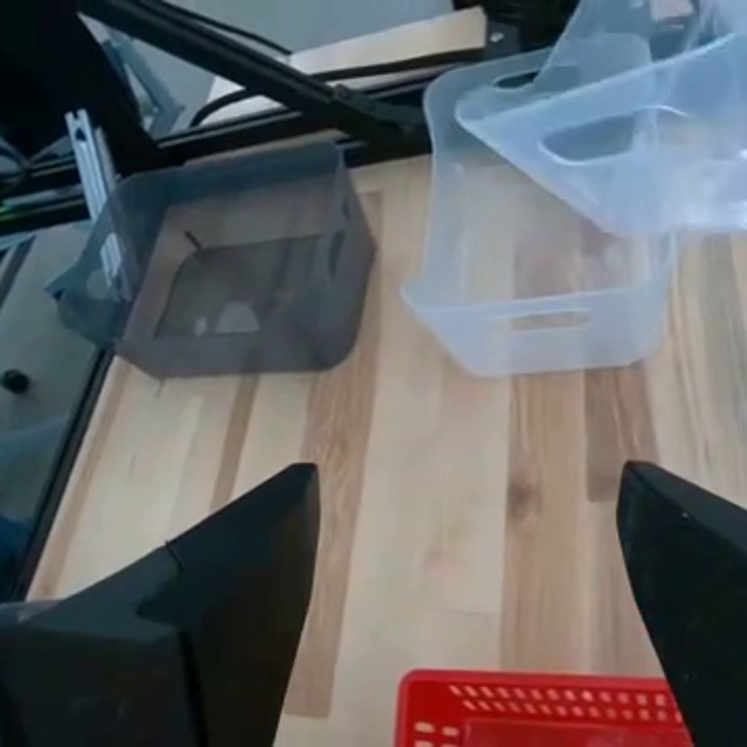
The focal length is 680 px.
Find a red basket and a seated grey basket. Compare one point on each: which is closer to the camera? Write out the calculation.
Red basket: pixel (467, 708), depth ≈ 30.4 cm
Seated grey basket: pixel (214, 287), depth ≈ 54.3 cm
Depths: 30.4 < 54.3
Closer to the camera: red basket
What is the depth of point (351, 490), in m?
0.412
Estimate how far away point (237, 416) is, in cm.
47.3
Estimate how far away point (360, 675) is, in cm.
35.5
